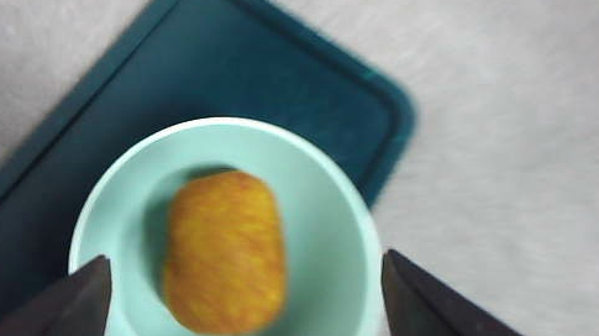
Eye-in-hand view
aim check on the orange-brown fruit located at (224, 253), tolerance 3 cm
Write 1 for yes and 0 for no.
0

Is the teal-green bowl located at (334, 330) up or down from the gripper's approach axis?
down

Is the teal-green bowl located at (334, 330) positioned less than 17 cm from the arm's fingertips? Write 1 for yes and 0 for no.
1

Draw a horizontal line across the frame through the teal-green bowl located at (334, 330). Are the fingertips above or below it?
above

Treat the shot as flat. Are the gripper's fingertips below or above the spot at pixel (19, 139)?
below

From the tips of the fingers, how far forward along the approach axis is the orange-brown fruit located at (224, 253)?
about 94 mm

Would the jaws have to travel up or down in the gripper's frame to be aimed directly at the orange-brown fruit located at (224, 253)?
down

